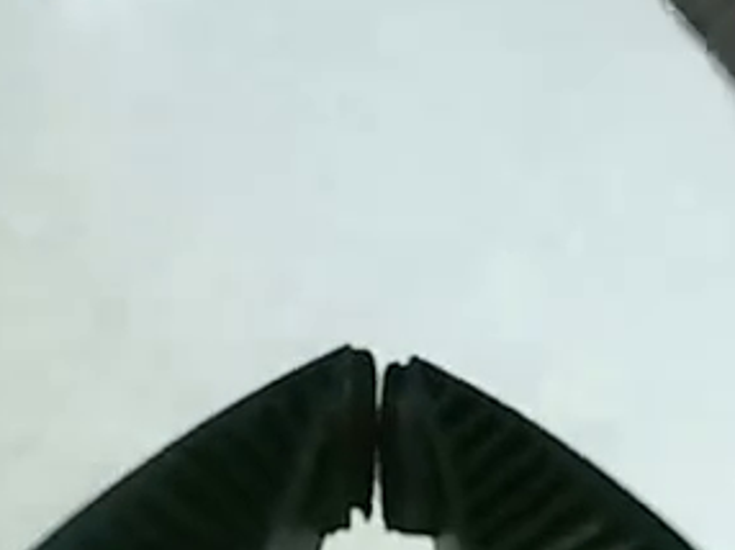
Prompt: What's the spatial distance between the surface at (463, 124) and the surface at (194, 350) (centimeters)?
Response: 13.8 centimeters.

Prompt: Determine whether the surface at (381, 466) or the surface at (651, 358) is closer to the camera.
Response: The surface at (381, 466).

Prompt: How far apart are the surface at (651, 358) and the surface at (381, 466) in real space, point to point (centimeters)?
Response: 34.0 centimeters.

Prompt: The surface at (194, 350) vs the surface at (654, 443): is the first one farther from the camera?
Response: No.

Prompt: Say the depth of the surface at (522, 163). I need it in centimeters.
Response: 43.3 centimeters.

